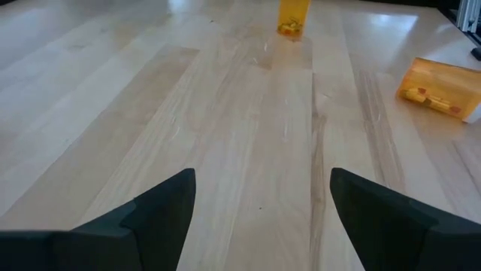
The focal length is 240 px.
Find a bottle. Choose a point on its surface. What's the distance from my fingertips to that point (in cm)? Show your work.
Where the fingertips would meet: pixel (265, 180), depth ~ 11.0 cm
Bottle: pixel (288, 12), depth ~ 32.9 cm
Ahead = object depth - fingertip depth = 32.9 - 11.0 = 21.9 cm
Right of the fingertips ~ 5.2 cm
Down from the fingertips ~ -18.9 cm
Total distance = sqrt(ahead**2 + right**2 + down**2) = sqrt(21.9**2 + 5.2**2 + (-18.9)**2) = 29.4 cm
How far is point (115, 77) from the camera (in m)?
0.255
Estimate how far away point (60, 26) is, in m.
0.337
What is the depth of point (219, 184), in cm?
17.0
